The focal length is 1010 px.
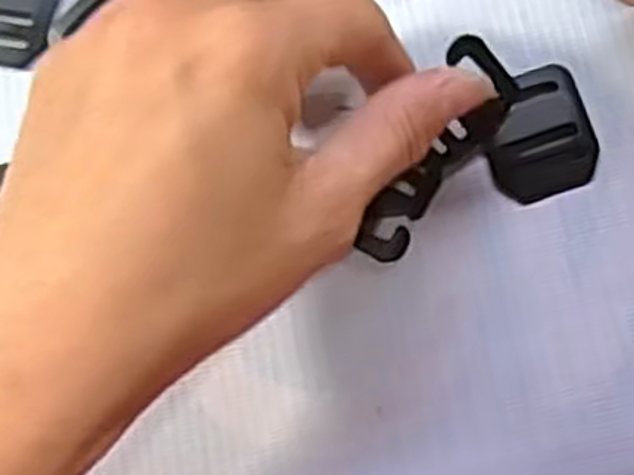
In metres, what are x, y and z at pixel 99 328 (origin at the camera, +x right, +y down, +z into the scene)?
(-0.040, 0.016, 0.204)

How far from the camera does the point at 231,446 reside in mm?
282

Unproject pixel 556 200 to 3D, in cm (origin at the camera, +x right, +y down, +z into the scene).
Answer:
(6.8, -1.0, 27.9)

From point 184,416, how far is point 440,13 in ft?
0.436

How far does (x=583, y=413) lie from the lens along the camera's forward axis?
267mm

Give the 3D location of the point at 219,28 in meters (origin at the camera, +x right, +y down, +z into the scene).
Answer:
(-0.020, -0.044, 0.213)

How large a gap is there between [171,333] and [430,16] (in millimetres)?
132

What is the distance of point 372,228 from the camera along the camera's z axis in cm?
28.5

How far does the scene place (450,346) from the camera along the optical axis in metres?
0.276

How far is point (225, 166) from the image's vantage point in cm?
21.1

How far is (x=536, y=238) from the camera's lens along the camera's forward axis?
0.278 meters

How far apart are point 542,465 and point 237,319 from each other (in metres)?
0.096

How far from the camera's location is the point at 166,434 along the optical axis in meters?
0.285

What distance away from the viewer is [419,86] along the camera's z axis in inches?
9.64

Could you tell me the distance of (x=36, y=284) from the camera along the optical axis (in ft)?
0.689
